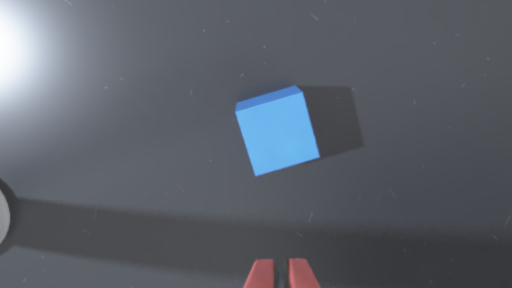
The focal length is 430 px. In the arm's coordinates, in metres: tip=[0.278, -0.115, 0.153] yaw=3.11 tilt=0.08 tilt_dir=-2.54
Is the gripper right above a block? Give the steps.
Block: pixel (277, 130)
Where the gripper would land: (259, 132)
Offset right in the image ≈ 0.014 m
Offset up in the image ≈ 0.001 m
Image right, in the arm's axes = (cos(yaw), sin(yaw)) = (cos(3.11), sin(3.11)) = (-1.000, 0.032)
Image up, in the arm's axes = (-sin(yaw), cos(yaw)) = (-0.032, -1.000)
Move = offset right × image right + offset up × image up = 0.014 × (-1.000, 0.032) + 0.001 × (-0.032, -1.000) = (-0.014, -0.001) m
Goal = tip + move = (0.278, -0.115) + (-0.014, -0.001) = (0.264, -0.116) m
Distance to move = √((-0.014)² + (-0.001)²) = 0.014 m
Lined up (within 0.02 m)? 0.014 < 0.02, so yes
